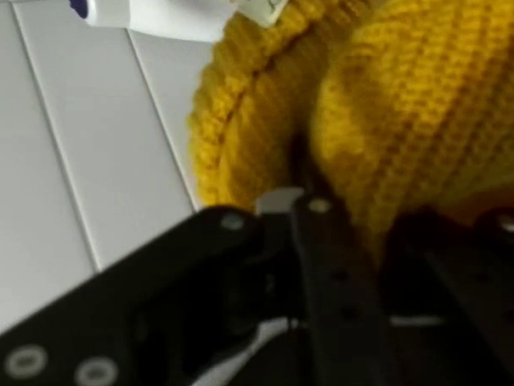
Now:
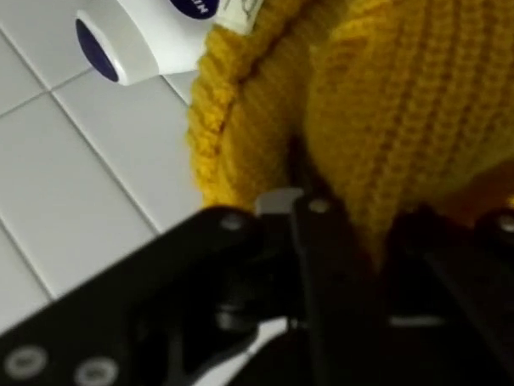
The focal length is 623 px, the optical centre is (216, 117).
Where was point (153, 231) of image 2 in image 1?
[64, 177]
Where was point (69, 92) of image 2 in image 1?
[30, 10]
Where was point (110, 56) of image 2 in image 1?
out of view
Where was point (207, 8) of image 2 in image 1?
out of view
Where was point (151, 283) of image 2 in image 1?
on the gripper
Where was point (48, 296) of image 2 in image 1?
out of view
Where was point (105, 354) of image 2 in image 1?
on the gripper
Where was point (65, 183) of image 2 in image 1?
out of view
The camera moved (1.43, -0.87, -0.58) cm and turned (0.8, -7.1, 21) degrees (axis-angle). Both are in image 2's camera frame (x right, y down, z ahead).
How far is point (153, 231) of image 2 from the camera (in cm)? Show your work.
In image 1: (64, 177)
Lens distortion: small
Corrected for the turn = (64, 177) rotated by (-0.8, 7.1, -21) degrees = (174, 220)
Parallax in x = 174 - 153 = 21 px
Pixels from centre = 174 - 216 = -42 px
Depth = (focal length * move right - pixels from centre * move ahead) / parallax = (623 * 1.43 - (-42) * (-0.58)) / 21 = (890.89 - 24.36) / 21 = 866.53 / 21 = 41.3 cm
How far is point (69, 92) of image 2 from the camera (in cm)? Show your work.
In image 1: (30, 10)
Lens distortion: small
Corrected for the turn = (30, 10) rotated by (-0.8, 7.1, -21) degrees = (87, 80)
Parallax in x = 87 - 69 = 18 px
Pixels from centre = 87 - 216 = -129 px
Depth = (focal length * move right - pixels from centre * move ahead) / parallax = (623 * 1.43 - (-129) * (-0.58)) / 18 = (890.89 - 74.82) / 18 = 816.07 / 18 = 45.3 cm
